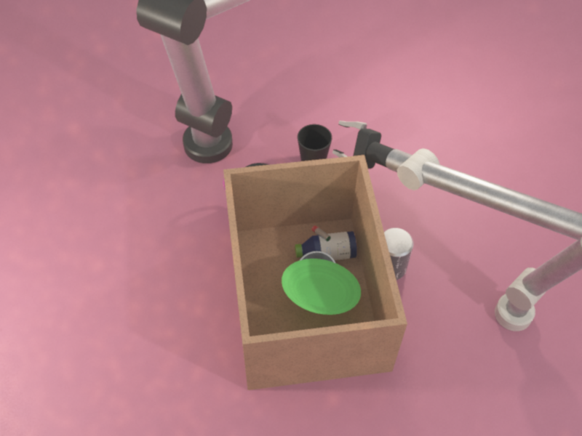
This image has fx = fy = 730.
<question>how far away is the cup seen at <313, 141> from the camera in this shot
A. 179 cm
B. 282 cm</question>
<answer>A.</answer>
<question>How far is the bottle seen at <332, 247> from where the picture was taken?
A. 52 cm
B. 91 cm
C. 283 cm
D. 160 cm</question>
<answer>D.</answer>
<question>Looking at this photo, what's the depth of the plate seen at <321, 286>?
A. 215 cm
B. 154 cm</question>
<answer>B.</answer>
